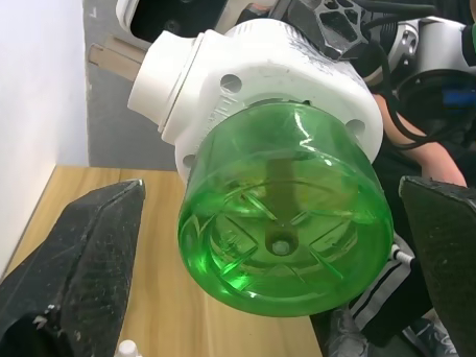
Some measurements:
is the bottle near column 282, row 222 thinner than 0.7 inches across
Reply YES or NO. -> NO.
